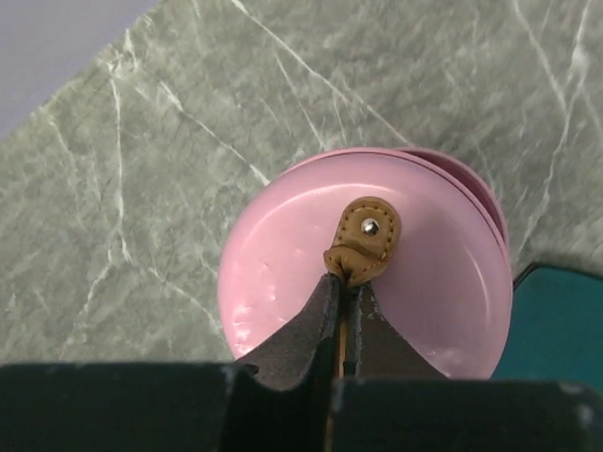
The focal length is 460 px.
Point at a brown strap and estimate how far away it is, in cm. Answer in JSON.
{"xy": [368, 229], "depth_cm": 14.6}
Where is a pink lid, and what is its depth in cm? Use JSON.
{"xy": [444, 291], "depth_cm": 15.0}
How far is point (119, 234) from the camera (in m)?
0.410
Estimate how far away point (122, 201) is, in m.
0.408
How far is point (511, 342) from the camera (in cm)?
36.9
